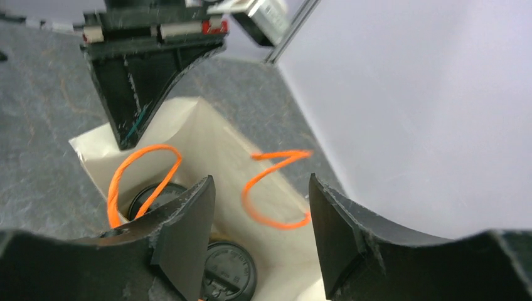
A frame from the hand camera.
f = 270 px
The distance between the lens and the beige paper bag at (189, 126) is 301 millimeters.
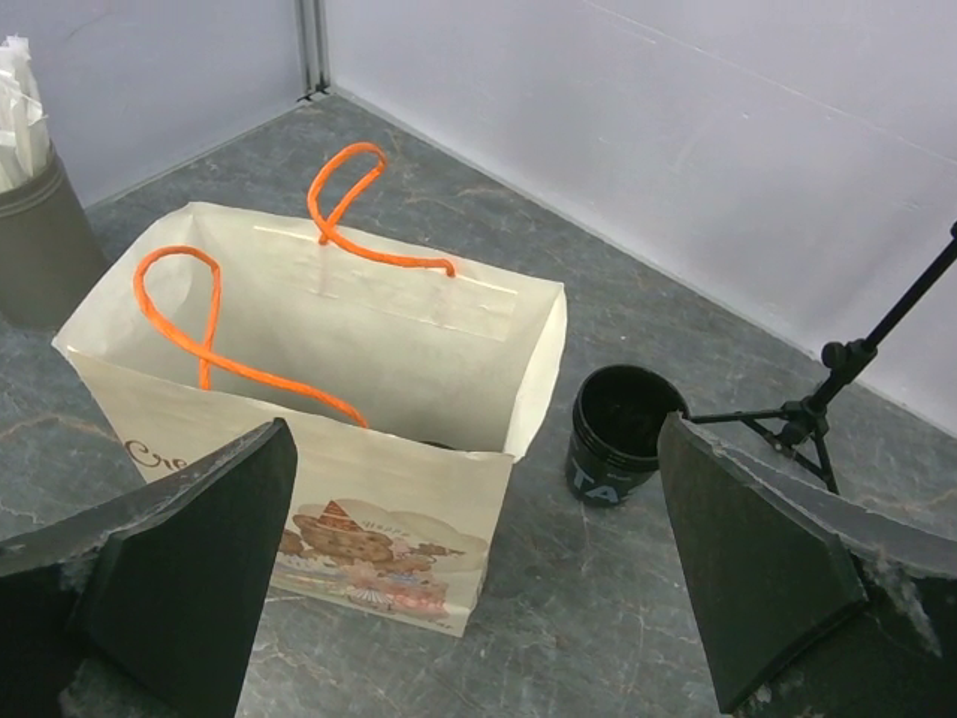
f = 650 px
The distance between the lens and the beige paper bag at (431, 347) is 404 millimeters.
